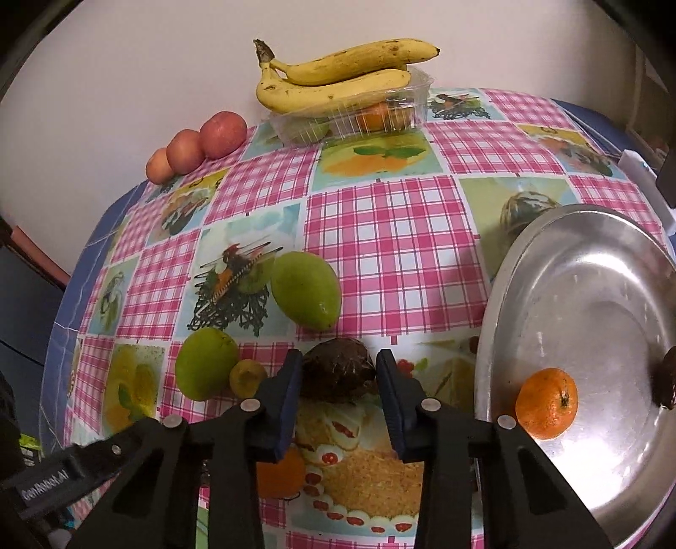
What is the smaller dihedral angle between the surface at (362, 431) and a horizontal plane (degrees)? 0
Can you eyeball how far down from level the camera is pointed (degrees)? 57
